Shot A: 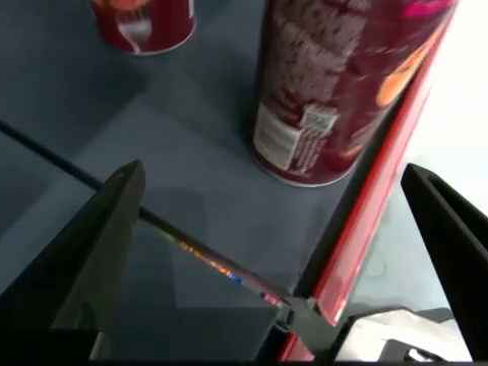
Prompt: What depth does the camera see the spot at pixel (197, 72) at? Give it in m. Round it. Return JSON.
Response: {"estimate_m": 0.22}

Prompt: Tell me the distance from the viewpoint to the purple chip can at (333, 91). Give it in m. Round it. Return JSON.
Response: {"estimate_m": 0.12}

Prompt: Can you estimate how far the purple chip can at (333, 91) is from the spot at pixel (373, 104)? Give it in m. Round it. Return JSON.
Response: {"estimate_m": 0.02}

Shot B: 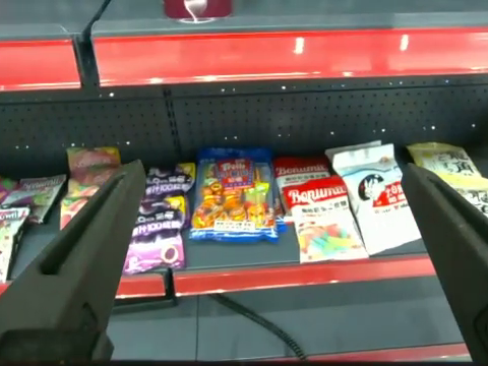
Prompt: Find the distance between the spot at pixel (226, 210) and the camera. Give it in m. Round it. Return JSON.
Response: {"estimate_m": 0.63}

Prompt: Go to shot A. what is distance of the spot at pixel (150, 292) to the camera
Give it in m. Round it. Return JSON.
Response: {"estimate_m": 0.16}

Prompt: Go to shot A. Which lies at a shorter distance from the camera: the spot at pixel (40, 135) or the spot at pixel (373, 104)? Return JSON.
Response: {"estimate": "spot at pixel (373, 104)"}

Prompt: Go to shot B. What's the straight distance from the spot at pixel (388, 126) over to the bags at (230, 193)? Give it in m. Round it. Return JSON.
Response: {"estimate_m": 0.39}

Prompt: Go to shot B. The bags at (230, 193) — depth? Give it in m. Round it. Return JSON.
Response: {"estimate_m": 0.66}

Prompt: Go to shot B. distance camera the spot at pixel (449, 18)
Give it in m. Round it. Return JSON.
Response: {"estimate_m": 0.30}

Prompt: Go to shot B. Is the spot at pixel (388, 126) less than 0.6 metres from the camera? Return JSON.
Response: {"estimate": false}

